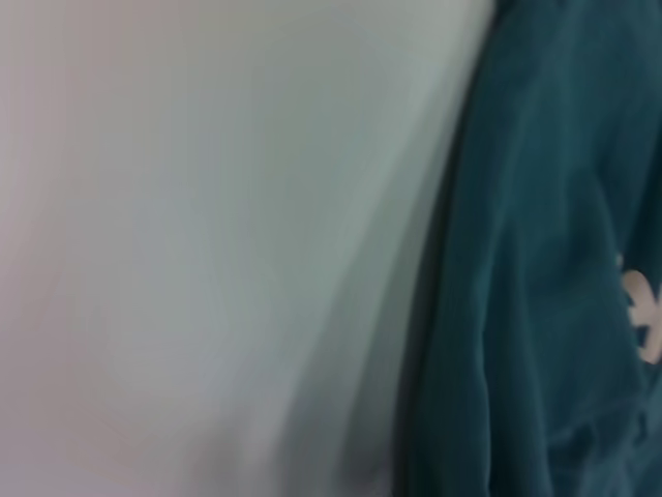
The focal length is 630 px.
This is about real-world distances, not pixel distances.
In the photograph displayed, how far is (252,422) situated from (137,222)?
0.204 ft

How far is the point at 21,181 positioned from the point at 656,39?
0.289 meters

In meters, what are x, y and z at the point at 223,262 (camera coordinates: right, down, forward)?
(-0.023, 0.002, 0.147)

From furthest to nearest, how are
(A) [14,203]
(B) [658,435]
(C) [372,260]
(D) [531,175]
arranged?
1. (B) [658,435]
2. (D) [531,175]
3. (C) [372,260]
4. (A) [14,203]

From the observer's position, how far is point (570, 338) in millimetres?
242

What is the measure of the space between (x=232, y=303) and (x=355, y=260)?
47mm

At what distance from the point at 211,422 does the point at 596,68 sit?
22.5 centimetres

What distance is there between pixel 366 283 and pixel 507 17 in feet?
0.348

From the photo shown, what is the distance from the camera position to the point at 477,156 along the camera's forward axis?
21.0cm

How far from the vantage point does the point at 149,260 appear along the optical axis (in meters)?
0.133

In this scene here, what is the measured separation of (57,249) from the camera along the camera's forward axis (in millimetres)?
118

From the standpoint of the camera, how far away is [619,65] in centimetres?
28.3

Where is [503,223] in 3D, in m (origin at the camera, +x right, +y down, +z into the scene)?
(0.064, -0.011, 0.228)

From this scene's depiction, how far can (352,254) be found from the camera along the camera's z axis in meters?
0.183

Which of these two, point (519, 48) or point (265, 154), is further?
point (519, 48)

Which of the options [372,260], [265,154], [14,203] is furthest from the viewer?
[372,260]

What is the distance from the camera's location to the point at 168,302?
13.7 cm

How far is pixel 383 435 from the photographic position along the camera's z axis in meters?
0.205

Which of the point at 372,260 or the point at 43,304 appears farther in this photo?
the point at 372,260

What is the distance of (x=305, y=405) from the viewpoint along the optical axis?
0.175 metres

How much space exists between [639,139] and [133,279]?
264mm

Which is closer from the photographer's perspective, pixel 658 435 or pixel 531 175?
pixel 531 175

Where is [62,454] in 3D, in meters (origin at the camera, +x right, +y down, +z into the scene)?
(-0.051, 0.039, 0.123)
